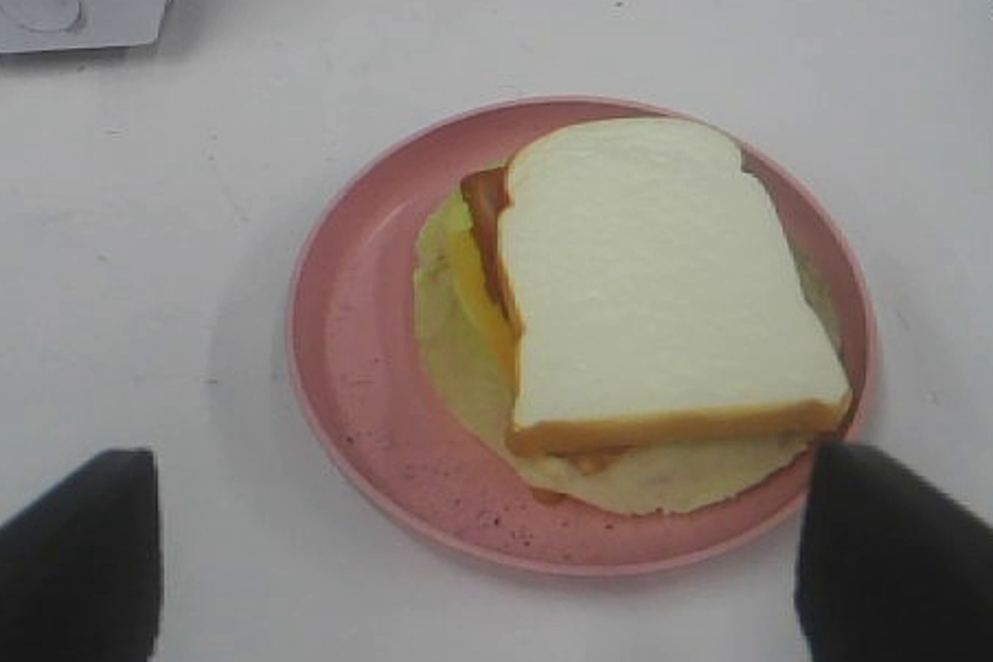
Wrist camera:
distance left right from fingers to the sandwich at (654, 305)?

right 6.4 centimetres

How far ahead of your fingertips is the sandwich at (654, 305), counting only the way the gripper faces?

roughly 23.5 centimetres

